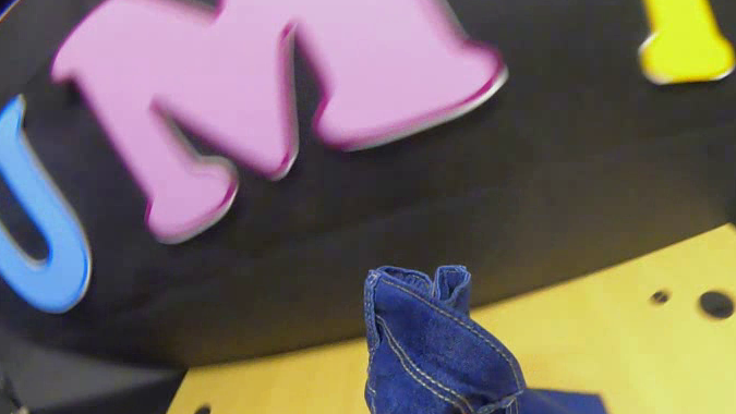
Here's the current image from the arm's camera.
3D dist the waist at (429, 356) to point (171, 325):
20.9 inches.
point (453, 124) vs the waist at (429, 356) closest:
The waist at (429, 356).
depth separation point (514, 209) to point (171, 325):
4.0 inches.
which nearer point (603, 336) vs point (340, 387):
Point (603, 336).
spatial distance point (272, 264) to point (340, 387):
8.9 inches.
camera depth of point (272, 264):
16.7 inches.
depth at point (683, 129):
12.0 inches.
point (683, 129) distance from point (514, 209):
10.9 inches.
